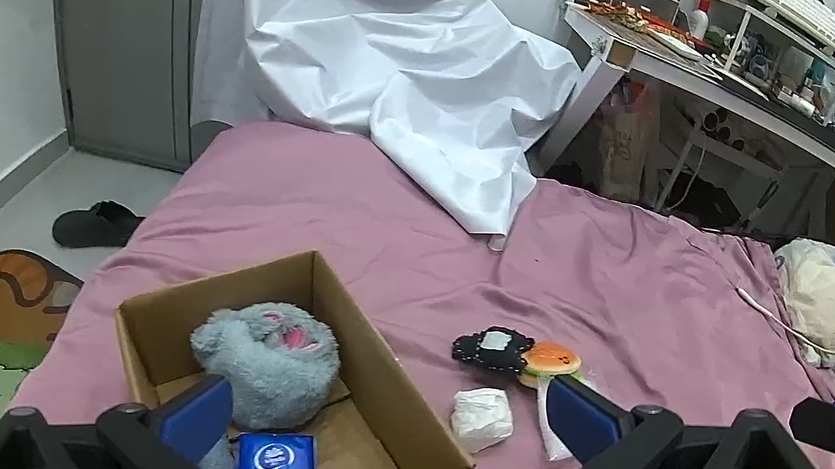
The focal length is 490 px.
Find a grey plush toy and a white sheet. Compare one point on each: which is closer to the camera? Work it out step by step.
Grey plush toy: pixel (276, 356), depth ≈ 30.8 cm
White sheet: pixel (324, 27), depth ≈ 70.5 cm
Compare the depths: 30.8 < 70.5
Answer: grey plush toy
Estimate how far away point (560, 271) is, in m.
0.53
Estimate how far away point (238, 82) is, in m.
0.78
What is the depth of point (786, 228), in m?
1.12
